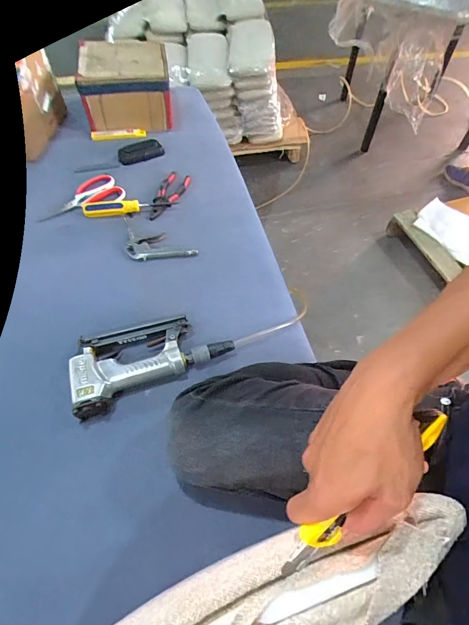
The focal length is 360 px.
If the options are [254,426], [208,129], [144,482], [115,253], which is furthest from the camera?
[208,129]

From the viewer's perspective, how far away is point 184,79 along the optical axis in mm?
1878

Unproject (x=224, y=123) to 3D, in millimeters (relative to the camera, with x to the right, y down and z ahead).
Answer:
(-54, -1049, 2026)

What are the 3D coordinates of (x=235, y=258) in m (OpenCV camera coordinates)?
(0.002, -0.110, 0.744)

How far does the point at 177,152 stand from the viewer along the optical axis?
0.934 meters

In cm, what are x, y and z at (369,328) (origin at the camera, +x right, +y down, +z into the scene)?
(56.6, 6.6, 153.4)

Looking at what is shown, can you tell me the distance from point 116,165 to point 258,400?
2.358 ft

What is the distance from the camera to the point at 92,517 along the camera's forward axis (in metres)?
0.482

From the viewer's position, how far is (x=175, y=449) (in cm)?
44.5

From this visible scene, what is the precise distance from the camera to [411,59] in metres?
1.728

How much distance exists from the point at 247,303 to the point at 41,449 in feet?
1.328

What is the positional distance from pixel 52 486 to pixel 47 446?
0.055 meters

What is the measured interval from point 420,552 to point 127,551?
350 mm

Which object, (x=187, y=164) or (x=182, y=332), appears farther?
(x=187, y=164)

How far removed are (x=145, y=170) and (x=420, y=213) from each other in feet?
4.429

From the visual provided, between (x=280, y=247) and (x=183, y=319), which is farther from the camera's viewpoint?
(x=280, y=247)

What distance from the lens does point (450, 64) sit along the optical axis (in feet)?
6.478

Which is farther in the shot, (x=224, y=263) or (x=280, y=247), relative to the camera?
(x=280, y=247)

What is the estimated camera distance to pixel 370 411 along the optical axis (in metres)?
0.243

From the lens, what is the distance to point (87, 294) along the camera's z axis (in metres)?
0.670

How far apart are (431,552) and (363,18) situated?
264.3cm

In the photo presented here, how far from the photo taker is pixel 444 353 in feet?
0.811

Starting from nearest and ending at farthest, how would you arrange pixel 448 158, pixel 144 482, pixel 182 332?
pixel 144 482, pixel 182 332, pixel 448 158
